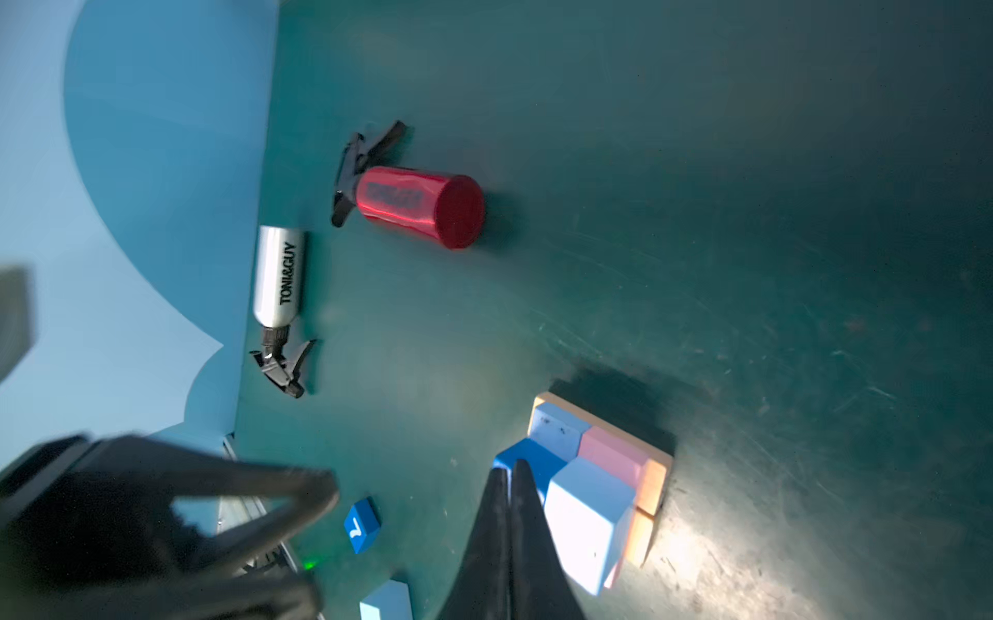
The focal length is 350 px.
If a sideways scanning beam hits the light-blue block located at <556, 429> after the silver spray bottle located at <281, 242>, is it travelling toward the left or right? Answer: right
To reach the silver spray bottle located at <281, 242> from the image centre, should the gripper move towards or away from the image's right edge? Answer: away from
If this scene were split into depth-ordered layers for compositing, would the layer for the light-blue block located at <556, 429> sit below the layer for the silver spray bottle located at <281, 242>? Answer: no
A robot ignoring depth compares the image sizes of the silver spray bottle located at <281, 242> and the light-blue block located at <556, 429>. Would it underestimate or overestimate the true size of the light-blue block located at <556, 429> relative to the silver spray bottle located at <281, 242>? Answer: overestimate
